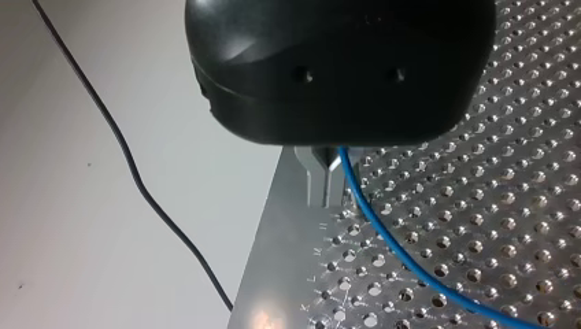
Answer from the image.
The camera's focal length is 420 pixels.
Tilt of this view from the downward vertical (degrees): 36 degrees
